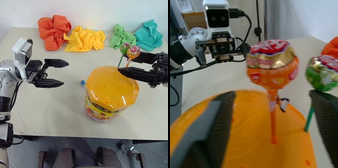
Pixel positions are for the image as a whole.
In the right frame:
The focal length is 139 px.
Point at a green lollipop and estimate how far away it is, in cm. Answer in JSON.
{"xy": [324, 72], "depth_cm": 10.1}
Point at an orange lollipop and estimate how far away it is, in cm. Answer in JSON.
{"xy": [272, 64], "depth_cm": 9.1}
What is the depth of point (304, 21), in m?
0.977
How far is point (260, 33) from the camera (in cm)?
110.6
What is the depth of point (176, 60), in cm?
35.7
